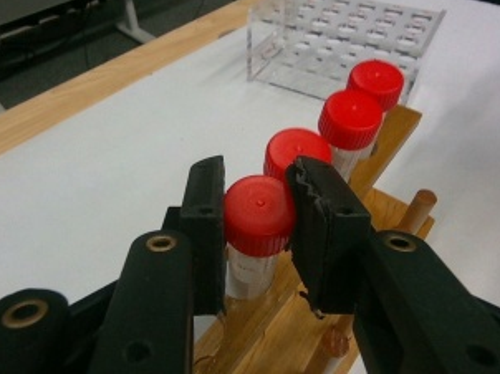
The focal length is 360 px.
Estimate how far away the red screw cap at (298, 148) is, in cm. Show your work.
Real span ≈ 1.7 cm
Edges: (265, 163), (321, 139)
Span in the image = √((321 - 265)² + (163 - 139)²) = 61 px
Distance = focal length × real span / span in the image = 360 × 1.7 / 61 = 10.0 cm
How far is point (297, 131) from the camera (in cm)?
10.1
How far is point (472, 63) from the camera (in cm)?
37.9
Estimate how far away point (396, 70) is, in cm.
14.1
